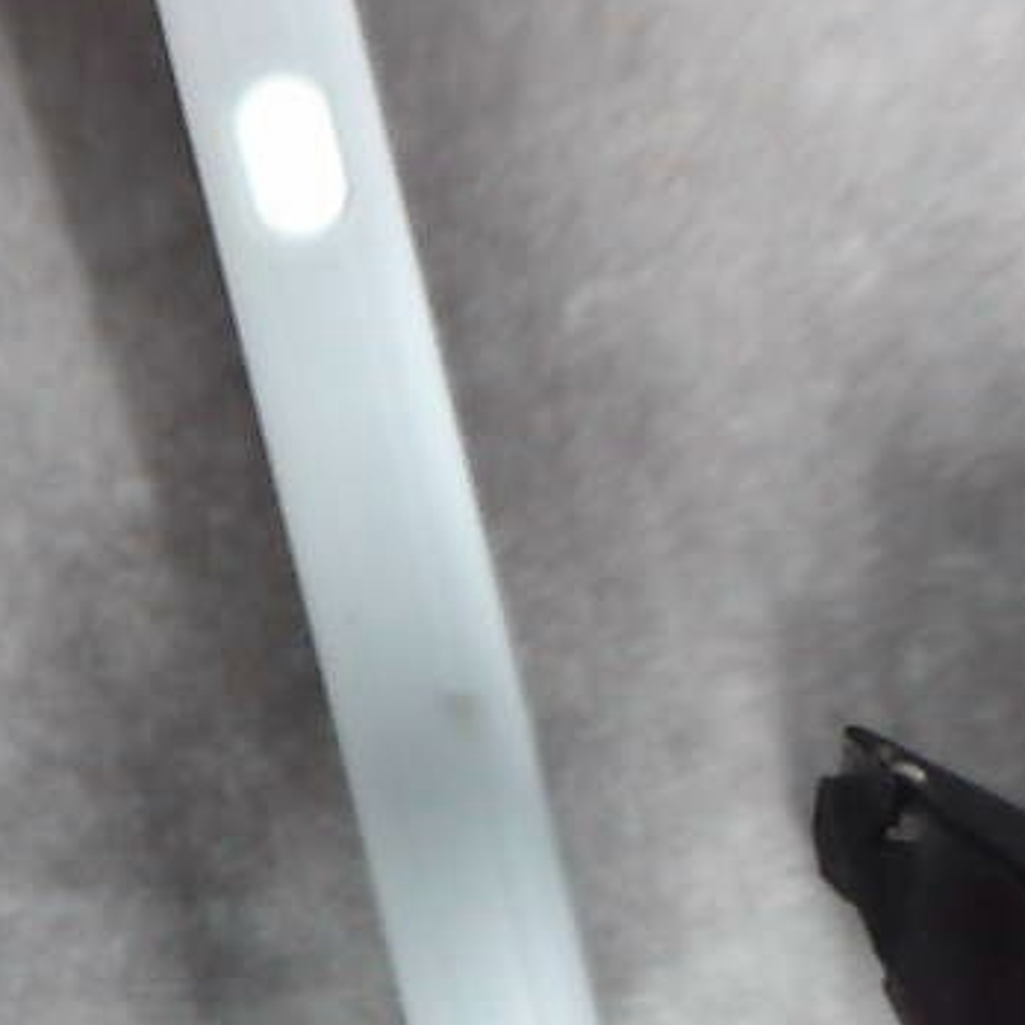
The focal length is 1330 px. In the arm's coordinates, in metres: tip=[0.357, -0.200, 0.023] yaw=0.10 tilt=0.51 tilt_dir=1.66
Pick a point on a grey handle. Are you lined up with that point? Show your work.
Grey handle: at (378, 540)
Going straight down, the gripper lands at: (383, 778)
Error right in the picture ≈ -0.001 m
Error up in the picture ≈ 0.023 m
Picture right, in the arm's axes = (cos(yaw), sin(yaw)) = (cos(0.10), sin(0.10)) = (0.995, 0.100)
Picture up, in the arm's axes = (-sin(yaw), cos(yaw)) = (-0.100, 0.995)
Move = error right · picture right + error up · picture up = -0.001 · (0.995, 0.100) + 0.023 · (-0.100, 0.995) = (-0.003, 0.023) m
New position = tip + move = (0.357, -0.200) + (-0.003, 0.023) = (0.354, -0.177) m
Length of the move = √((-0.003)² + 0.023²) = 0.023 m
Lined up (within 0.02 m)? 0.023 ≥ 0.02, so no
